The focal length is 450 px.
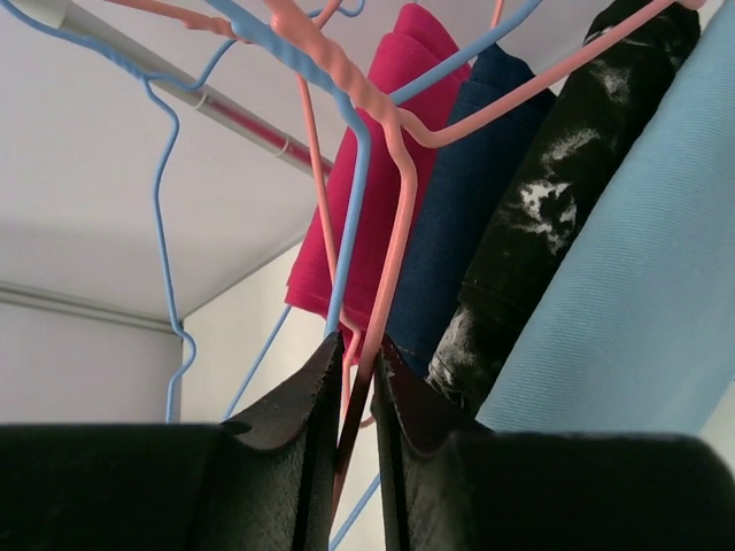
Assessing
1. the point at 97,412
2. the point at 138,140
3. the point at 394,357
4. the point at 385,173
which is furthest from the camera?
the point at 97,412

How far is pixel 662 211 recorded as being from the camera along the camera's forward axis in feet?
0.582

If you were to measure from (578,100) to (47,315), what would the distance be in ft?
3.143

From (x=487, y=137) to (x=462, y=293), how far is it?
0.303 ft

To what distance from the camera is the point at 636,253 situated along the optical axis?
0.177m

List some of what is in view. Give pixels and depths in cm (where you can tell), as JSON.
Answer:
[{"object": "black speckled cloth", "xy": [540, 219], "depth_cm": 20.9}, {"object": "pink hanger", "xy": [400, 222]}]

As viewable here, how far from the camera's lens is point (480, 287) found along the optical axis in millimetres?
217

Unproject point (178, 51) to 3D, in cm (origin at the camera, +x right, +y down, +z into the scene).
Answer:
(-20.0, -24.2, 47.1)

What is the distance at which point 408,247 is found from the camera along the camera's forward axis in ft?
0.931

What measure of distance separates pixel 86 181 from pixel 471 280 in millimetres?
598

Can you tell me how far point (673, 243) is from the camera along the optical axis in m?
0.181

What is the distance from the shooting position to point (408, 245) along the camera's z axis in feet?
0.932

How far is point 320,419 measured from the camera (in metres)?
0.081

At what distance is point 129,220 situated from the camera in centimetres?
69.3

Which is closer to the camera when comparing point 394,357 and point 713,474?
point 713,474

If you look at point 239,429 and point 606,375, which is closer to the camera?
point 239,429

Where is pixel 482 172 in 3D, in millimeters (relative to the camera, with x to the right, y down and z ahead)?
(66, -61, 255)
